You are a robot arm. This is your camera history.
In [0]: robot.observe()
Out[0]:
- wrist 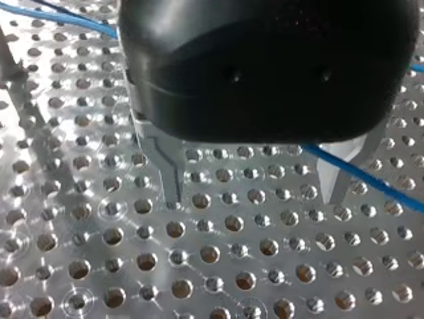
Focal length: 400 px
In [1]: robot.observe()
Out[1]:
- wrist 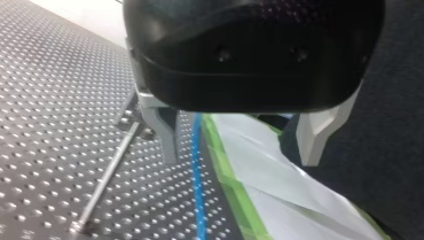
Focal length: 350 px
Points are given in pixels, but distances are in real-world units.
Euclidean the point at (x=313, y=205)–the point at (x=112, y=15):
961 mm
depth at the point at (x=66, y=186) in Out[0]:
198 mm
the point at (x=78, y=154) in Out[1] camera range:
390 mm
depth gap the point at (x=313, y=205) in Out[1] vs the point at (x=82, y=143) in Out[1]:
253 mm
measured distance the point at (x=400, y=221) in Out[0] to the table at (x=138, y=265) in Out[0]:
132 mm
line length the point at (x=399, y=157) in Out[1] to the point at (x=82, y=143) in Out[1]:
701 mm
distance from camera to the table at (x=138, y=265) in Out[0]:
180 mm
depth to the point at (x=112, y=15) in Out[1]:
1254 mm
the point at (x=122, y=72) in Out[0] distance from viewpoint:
247 mm
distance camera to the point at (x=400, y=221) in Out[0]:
203 mm
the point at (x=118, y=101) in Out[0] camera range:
234 mm
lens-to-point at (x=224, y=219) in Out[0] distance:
195 mm
